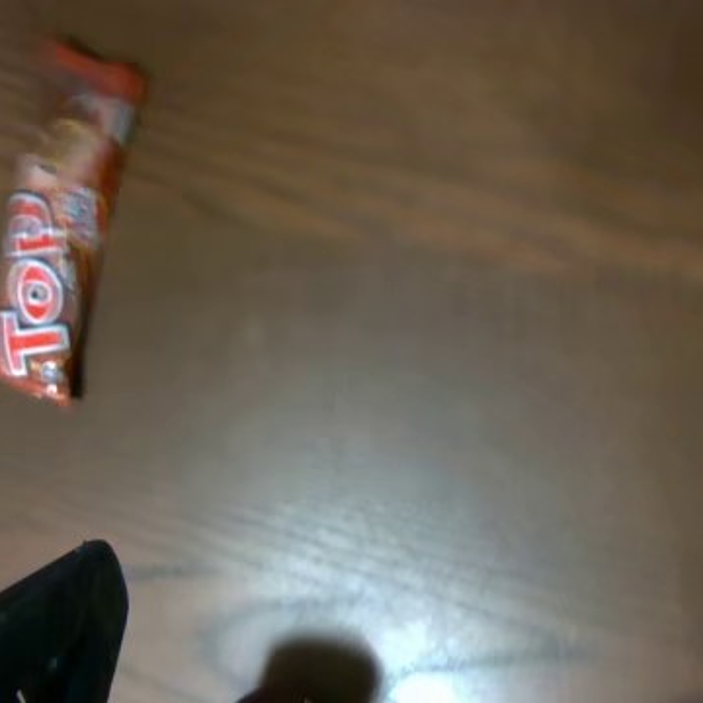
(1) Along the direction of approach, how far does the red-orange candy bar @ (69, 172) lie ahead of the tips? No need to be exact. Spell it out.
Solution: twenty-five centimetres
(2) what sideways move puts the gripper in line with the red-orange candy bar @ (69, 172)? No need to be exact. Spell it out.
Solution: left eighteen centimetres
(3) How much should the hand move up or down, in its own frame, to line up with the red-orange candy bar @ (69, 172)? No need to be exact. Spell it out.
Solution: up two centimetres
